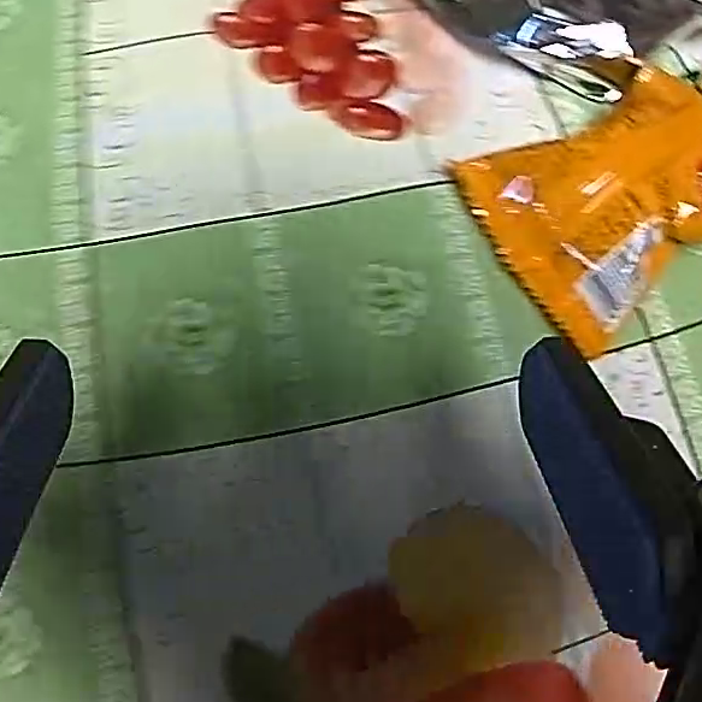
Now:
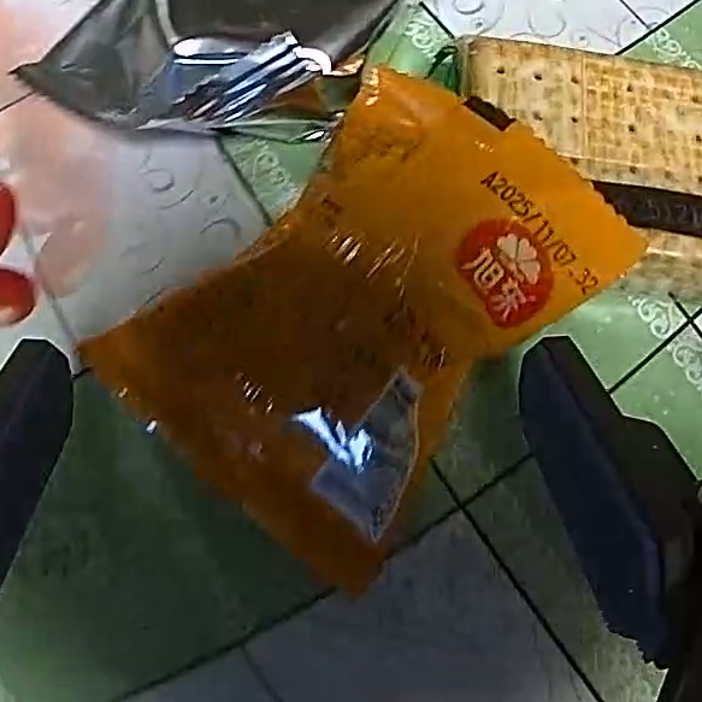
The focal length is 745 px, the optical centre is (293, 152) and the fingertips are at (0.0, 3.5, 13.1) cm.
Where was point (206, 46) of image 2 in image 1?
[558, 14]
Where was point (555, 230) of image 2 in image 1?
out of view
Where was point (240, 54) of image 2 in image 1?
[582, 24]
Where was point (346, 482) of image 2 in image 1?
[603, 285]
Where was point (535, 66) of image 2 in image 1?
out of view
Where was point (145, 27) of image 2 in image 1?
out of view
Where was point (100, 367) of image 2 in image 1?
[462, 176]
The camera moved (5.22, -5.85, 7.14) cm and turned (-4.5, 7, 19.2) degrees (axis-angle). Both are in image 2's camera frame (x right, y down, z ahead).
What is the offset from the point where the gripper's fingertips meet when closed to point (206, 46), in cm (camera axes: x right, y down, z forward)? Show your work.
Match in image 1: (558, 14)
Lens distortion: too large to triangulate
Depth: about 14.7 cm
Right of the camera = (x - centre x) * depth / focal length = (206 - 293) * 14.7 / 745 = -1.7 cm
Down from the camera = (y - centre y) * depth / focal length = (46 - 152) * 14.7 / 745 = -2.1 cm
From the fingertips = (right, down, depth) - fingertips = (-1.7, -2.1, 14.7) - (0.0, 3.5, 13.1) = (-1.7, -5.6, 1.6) cm
Between the fingers? no
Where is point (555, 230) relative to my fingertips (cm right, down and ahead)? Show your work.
Match in image 1: out of view, so can't triangulate
Depth: about 12.0 cm
Right of the camera: about 4.4 cm
Down from the camera: about 1.3 cm
From the fingertips = (right, down, depth) - fingertips = (4.4, 1.3, 12.0) - (0.0, 3.5, 13.1) = (4.4, -2.2, -1.1) cm
Between the fingers? no
